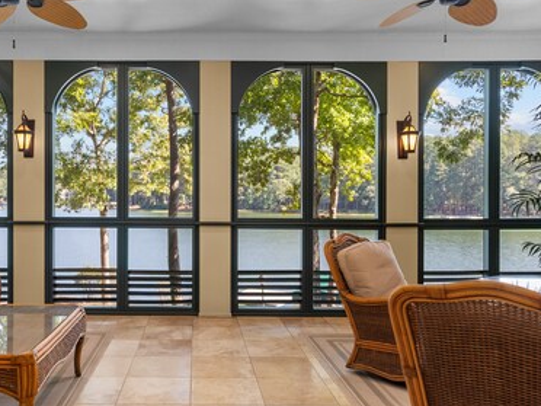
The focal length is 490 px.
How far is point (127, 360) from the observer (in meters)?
3.80

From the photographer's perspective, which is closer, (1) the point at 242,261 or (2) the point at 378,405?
(2) the point at 378,405

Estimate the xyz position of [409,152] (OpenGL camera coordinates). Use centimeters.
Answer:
(141, 53, -539)

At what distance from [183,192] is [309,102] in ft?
5.59

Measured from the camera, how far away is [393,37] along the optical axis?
18.1ft

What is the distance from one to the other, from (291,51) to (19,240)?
3.60 m

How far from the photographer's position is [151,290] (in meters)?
5.33

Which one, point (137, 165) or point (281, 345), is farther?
point (137, 165)

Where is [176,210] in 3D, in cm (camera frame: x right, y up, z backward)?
(-105, -8, -538)

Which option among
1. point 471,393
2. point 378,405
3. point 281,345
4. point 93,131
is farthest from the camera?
point 93,131

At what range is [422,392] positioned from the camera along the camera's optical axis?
6.95 ft

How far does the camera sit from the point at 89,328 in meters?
4.64

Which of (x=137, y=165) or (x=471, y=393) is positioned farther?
(x=137, y=165)

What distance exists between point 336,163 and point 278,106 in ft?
2.96

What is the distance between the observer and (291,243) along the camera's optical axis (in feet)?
18.2

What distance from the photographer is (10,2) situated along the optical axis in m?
2.86

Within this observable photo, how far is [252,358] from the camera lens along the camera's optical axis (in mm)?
4021

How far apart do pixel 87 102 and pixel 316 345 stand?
347 centimetres

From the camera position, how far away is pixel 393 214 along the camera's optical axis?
5.59 metres

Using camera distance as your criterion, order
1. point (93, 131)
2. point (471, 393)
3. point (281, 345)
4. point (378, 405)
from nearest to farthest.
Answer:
point (471, 393) → point (378, 405) → point (281, 345) → point (93, 131)

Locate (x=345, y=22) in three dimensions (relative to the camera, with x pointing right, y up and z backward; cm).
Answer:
(73, 180, -505)

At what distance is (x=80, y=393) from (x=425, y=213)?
4080 mm

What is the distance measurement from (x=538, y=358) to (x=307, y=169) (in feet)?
12.6
